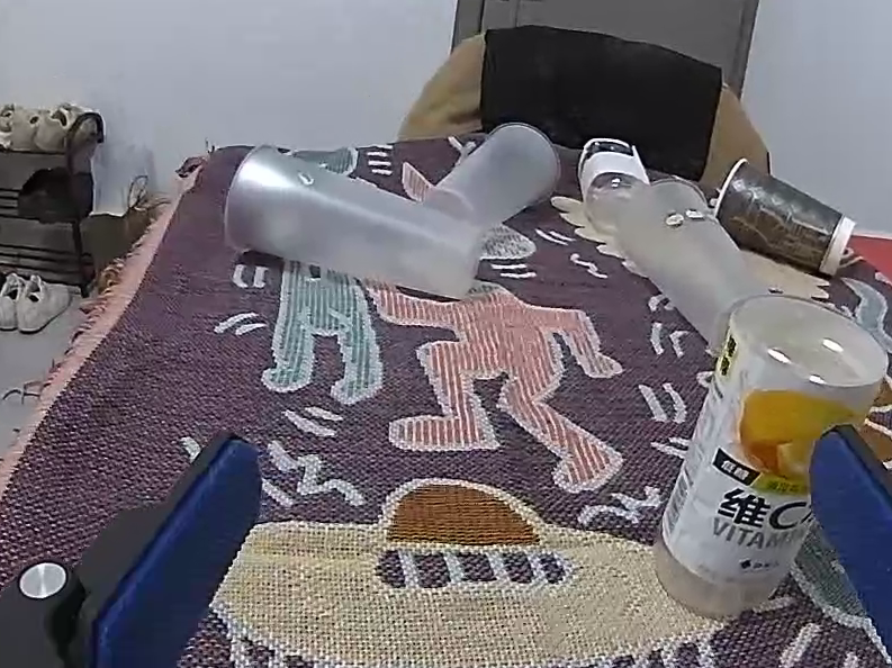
<question>If the white lid and the frosted translucent cup exchange spots in this image, where does the white lid sit relative to the frosted translucent cup, left or right?</question>
<answer>Left</answer>
<question>If a cover slid in from the right edge of the image, would the white lid be hidden before or after the frosted translucent cup?</question>
<answer>Before</answer>
